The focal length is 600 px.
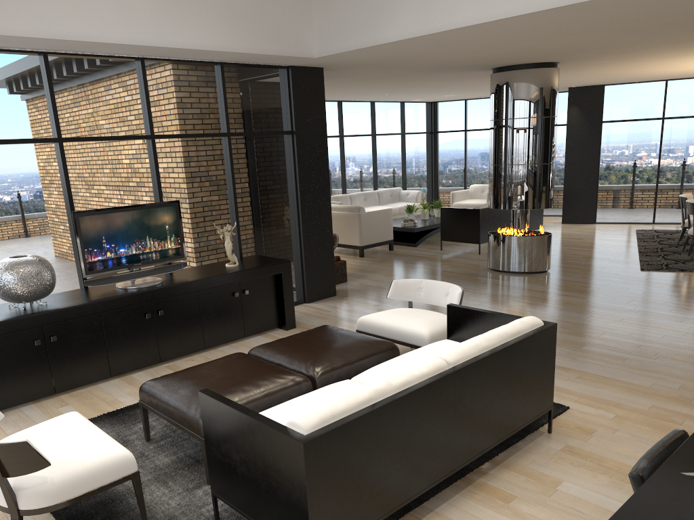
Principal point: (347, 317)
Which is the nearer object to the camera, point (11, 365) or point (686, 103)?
point (11, 365)

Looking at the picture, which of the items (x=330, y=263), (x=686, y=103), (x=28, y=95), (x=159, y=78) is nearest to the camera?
(x=28, y=95)

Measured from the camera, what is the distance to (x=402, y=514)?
310 centimetres

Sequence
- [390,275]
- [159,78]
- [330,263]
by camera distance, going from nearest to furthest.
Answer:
[159,78], [330,263], [390,275]

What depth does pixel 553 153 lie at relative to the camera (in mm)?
7928

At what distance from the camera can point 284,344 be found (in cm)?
441

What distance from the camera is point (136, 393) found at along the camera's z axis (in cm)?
490

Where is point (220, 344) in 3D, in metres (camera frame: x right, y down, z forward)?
(-1.25, 0.27, 5.89)

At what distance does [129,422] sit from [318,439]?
242 cm

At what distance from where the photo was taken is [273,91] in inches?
262

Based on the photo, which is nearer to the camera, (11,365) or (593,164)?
(11,365)

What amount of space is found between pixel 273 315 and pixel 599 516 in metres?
3.99

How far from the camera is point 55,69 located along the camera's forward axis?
5.11 m

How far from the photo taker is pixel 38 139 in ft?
16.6

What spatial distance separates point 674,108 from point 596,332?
8.01 m

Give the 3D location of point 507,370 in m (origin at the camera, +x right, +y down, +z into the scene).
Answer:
(0.90, 0.30, 3.36)

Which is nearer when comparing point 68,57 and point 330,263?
point 68,57

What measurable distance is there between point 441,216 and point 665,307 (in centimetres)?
451

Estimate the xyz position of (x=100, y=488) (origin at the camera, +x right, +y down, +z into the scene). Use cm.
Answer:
(-122, 85, 296)

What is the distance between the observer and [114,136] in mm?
5489

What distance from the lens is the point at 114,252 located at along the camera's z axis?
523cm

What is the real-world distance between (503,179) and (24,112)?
18.9 ft

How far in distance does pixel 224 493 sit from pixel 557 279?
620 centimetres
